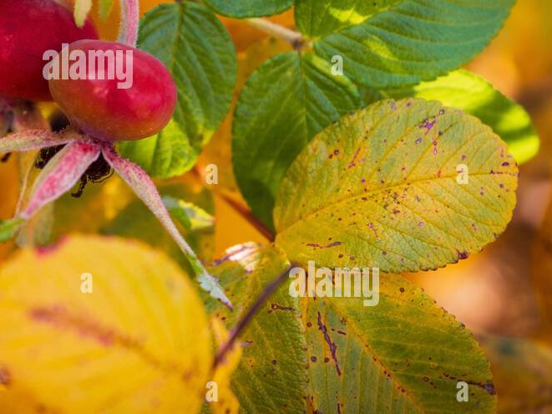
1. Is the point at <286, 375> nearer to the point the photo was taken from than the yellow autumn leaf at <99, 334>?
no
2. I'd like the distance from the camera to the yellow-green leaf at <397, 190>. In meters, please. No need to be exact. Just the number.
0.22
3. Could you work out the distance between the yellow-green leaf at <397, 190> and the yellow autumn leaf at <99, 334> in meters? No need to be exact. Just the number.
0.06
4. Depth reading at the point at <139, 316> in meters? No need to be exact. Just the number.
0.19
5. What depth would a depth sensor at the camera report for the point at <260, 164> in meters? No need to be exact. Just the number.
0.23
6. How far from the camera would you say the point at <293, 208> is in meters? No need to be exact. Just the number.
0.23
